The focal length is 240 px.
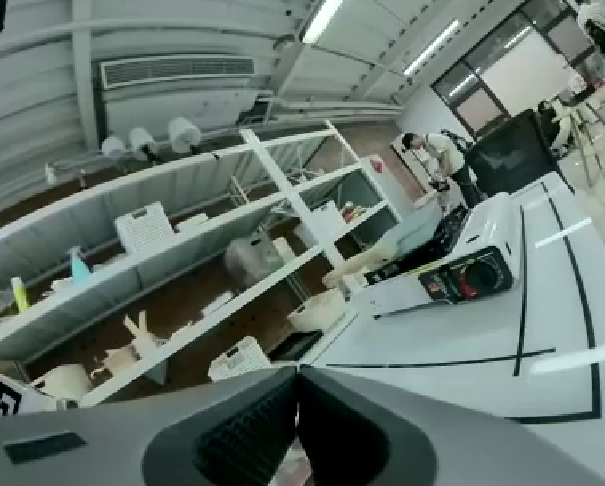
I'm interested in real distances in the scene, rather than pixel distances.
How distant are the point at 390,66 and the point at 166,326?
14.886 feet

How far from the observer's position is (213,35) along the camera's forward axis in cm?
158.5

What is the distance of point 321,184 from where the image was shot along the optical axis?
1873 mm

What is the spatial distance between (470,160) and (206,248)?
1.710 meters

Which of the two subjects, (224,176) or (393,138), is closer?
(224,176)

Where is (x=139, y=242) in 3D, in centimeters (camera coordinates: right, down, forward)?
(-78.4, -0.4, 103.3)

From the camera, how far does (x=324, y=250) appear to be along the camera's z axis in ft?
4.968

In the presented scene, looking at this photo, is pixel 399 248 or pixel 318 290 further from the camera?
pixel 318 290

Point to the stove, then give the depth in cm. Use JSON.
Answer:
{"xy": [455, 274], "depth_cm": 32.4}

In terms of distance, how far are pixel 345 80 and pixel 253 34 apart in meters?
2.067

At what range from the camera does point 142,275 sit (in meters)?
1.217

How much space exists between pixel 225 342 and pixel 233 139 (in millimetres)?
1930

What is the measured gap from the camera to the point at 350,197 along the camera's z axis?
2454mm

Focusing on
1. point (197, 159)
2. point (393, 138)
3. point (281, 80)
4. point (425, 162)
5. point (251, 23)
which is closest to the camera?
point (197, 159)

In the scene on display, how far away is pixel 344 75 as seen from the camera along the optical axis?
322.9 cm

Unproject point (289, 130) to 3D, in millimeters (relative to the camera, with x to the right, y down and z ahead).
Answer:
(-160, -1423, 2879)

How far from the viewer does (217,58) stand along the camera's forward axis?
1582mm

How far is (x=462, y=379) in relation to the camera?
22.2cm
